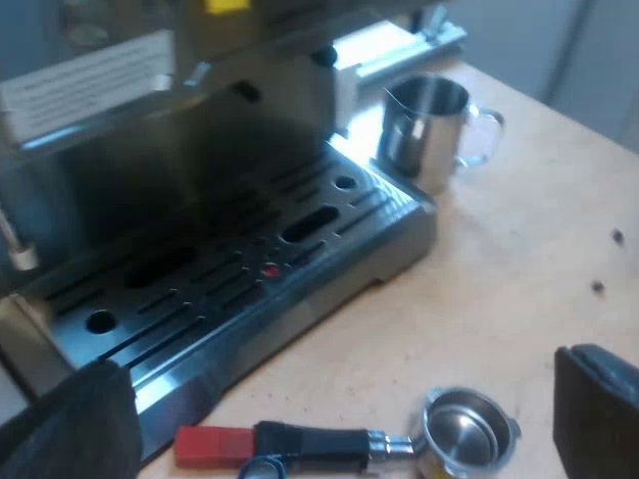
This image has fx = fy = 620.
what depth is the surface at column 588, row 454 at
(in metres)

0.106 m

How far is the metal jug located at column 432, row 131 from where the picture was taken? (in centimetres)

54.9 cm

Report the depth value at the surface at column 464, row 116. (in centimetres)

55.6 cm

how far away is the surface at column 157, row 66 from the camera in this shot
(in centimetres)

26.7 cm

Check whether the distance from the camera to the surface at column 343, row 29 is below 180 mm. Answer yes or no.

no

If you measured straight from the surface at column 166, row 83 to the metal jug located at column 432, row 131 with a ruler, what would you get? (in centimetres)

32.3 cm

